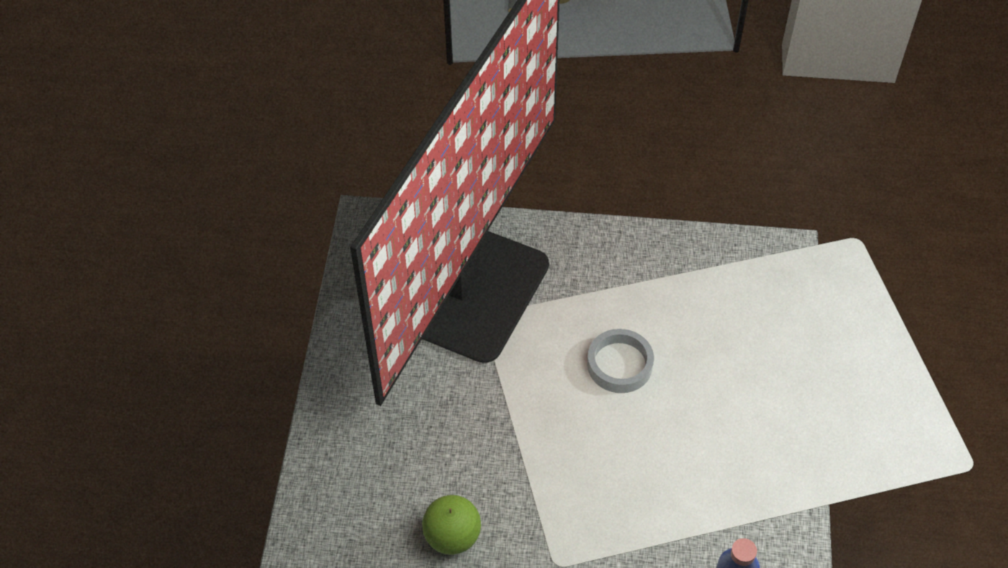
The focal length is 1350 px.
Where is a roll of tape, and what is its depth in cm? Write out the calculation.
Location: (623, 339)
Endpoints: (587, 361), (653, 361)
Size in the image = 653 - 587 = 66 px
Real size: about 9.5 cm
Depth = focal length * real size / size in the image = 1350 * 9.5 / 66 = 194.3 cm
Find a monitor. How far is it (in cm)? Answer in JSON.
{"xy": [461, 209], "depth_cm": 184.0}
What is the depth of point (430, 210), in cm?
172.6
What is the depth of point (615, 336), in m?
1.987
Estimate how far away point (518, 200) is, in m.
3.211
